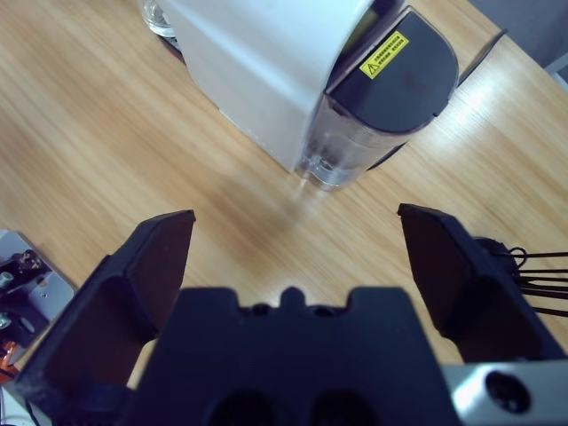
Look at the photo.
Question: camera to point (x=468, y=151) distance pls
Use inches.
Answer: 14.8 in

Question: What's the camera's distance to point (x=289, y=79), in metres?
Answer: 0.190 m

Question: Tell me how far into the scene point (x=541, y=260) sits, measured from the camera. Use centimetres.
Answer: 36.7 cm

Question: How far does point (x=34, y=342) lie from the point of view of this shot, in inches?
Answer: 11.0 in

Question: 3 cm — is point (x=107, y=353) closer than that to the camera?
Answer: no

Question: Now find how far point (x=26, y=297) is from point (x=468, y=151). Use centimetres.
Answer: 58.1 cm

